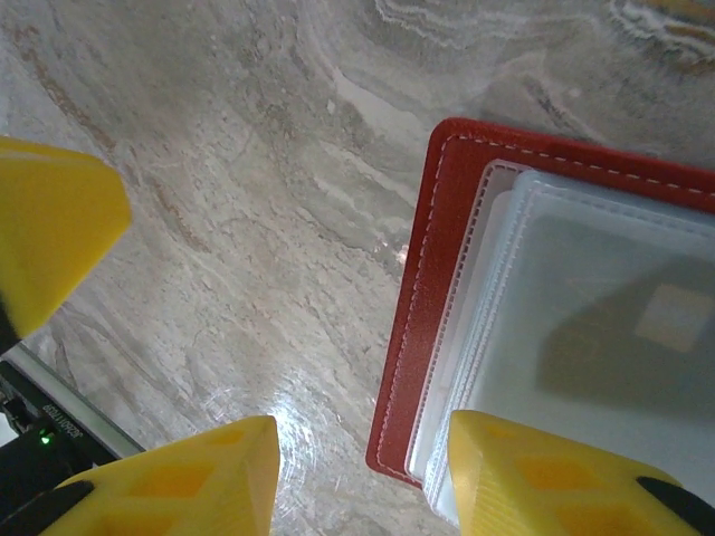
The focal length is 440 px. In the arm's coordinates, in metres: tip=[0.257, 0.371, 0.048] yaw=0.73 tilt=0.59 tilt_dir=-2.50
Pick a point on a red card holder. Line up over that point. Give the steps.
Red card holder: at (463, 147)
Where the gripper would land: (416, 374)
Offset right in the image ≈ 0.009 m
Offset up in the image ≈ 0.058 m
Image right, in the arm's axes = (cos(yaw), sin(yaw)) = (cos(0.73), sin(0.73)) = (0.745, 0.667)
Image up, in the arm's axes = (-sin(yaw), cos(yaw)) = (-0.667, 0.745)
Move = offset right × image right + offset up × image up = 0.009 × (0.745, 0.667) + 0.058 × (-0.667, 0.745) = (-0.032, 0.049) m
Target = tip + move = (0.257, 0.371) + (-0.032, 0.049) = (0.225, 0.420) m
Length of the move = √((-0.032)² + 0.049²) = 0.059 m
Lined up before moving (within 0.02 m)? 0.059 ≥ 0.02, so no
